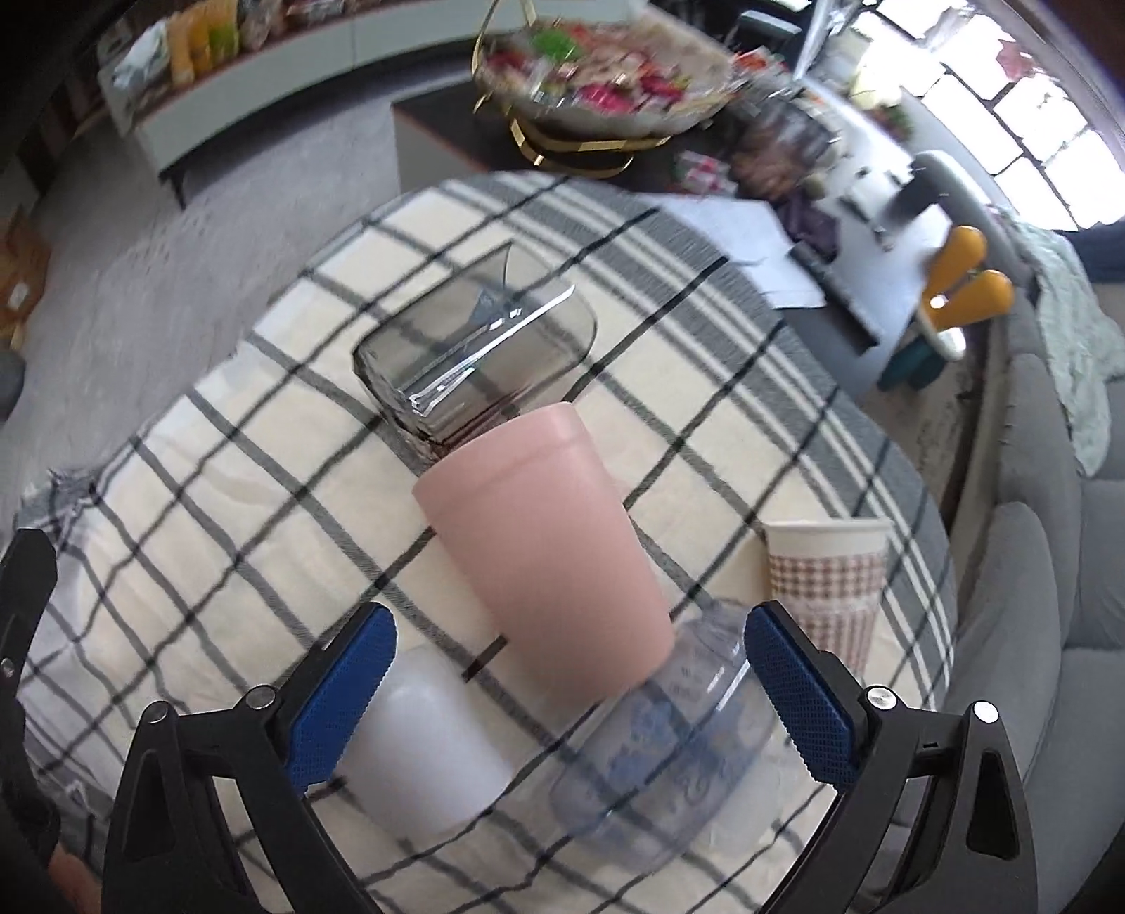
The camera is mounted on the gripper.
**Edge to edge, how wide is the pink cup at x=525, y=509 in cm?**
6.5

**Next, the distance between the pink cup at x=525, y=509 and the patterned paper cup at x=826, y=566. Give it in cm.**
13.7

